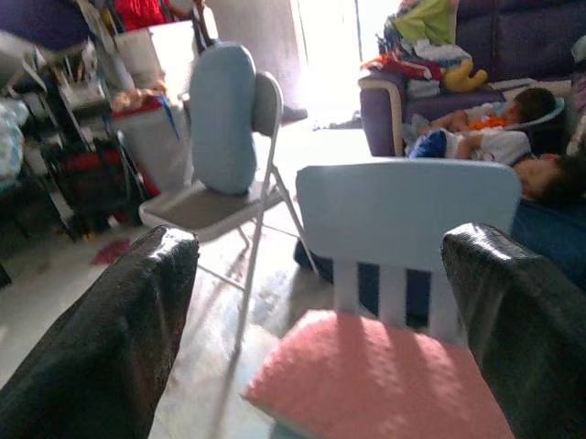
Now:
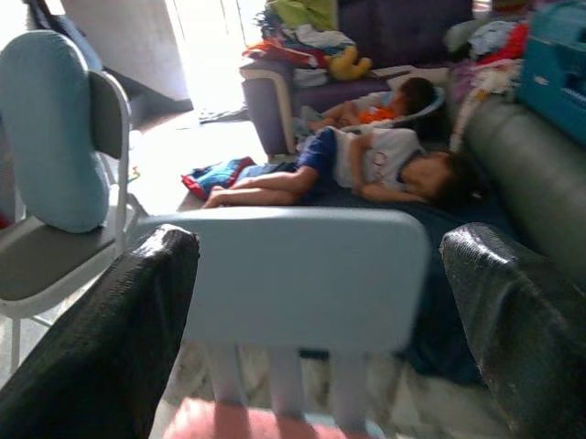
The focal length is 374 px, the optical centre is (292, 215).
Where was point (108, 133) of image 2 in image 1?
[265, 118]
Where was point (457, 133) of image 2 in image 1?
[575, 140]
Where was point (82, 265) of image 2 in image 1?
[235, 215]
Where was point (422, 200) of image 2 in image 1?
[529, 199]
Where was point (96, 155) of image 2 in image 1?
[253, 134]
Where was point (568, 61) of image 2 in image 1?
out of view
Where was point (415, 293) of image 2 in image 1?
[509, 224]
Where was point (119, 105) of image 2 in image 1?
[276, 97]
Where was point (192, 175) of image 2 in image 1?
hidden
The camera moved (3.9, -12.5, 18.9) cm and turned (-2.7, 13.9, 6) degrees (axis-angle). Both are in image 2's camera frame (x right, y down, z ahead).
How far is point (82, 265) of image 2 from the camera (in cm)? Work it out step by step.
Same point in image 1: (235, 215)
Lens distortion: small
Corrected for the turn = (235, 215) rotated by (2.7, -13.9, -6) degrees = (136, 208)
Shift in y = 208 - 265 = -57 px
Pixels from centre = 208 - 215 = -7 px
Depth = (focal length * move down - pixels from centre * move ahead) / shift = (374 * (-12.5) - (-7) * 18.9) / (-57) = (-4675 - (-132.3)) / (-57) = -4542.7 / (-57) = 79.7 cm
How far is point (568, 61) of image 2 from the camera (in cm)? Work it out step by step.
Same point in image 1: out of view, so can't triangulate
Estimated depth: about 85.1 cm
